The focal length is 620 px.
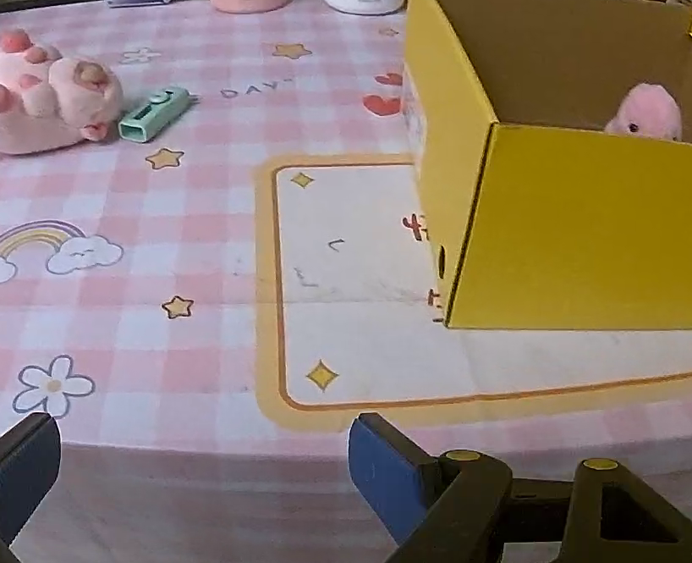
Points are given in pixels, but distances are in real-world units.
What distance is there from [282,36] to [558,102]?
0.894 ft

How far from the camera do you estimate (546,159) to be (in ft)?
0.82

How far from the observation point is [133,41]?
1.871ft

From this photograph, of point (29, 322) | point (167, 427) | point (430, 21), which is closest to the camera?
point (167, 427)

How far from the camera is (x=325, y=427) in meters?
0.28

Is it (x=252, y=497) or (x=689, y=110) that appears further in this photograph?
(x=689, y=110)

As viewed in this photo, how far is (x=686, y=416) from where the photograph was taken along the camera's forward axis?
292 millimetres

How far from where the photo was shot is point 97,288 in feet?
1.07

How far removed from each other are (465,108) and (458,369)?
4.80 inches

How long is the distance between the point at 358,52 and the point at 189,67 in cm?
15.5

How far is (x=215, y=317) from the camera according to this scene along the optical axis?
1.038 ft

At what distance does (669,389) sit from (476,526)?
27.6 cm

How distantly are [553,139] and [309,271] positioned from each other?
15.6cm

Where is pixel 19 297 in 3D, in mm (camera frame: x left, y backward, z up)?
(178, -316, -9)

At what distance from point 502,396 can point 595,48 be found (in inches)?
11.35

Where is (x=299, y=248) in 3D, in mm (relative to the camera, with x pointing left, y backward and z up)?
(27, -359, 19)

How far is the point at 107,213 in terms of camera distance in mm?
372

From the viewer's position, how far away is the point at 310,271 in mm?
347

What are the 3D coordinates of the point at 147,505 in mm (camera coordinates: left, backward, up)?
(90, -276, -107)

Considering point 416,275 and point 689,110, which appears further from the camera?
point 689,110

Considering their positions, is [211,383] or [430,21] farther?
[430,21]

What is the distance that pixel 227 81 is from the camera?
50.6 centimetres

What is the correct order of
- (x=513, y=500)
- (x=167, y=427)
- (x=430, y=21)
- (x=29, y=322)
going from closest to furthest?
(x=513, y=500) < (x=167, y=427) < (x=29, y=322) < (x=430, y=21)
